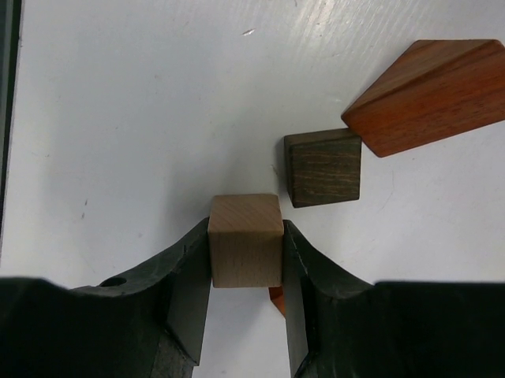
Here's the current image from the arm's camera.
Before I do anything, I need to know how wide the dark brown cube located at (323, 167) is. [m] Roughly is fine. 0.03 m
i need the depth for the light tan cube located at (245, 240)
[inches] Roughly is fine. 5 in
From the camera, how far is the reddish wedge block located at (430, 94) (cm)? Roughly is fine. 11 cm
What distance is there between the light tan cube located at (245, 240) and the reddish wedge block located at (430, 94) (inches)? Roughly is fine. 3 in
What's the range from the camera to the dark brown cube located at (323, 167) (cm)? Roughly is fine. 13 cm
